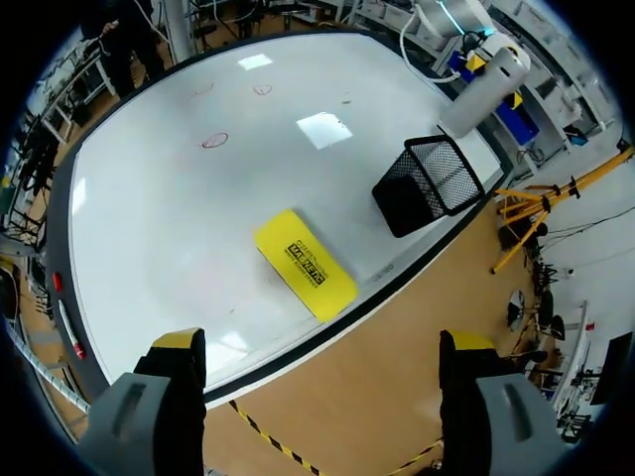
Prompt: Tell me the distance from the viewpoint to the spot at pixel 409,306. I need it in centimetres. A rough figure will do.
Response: 105 centimetres

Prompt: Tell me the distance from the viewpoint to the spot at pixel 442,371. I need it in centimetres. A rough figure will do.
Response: 7 centimetres

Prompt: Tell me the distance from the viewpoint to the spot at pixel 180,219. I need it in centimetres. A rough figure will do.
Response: 21 centimetres

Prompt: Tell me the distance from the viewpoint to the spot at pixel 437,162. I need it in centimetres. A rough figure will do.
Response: 21 centimetres

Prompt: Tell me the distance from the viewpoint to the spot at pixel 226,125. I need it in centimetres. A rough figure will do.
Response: 25 centimetres

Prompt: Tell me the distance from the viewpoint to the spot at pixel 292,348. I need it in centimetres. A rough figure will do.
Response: 20 centimetres

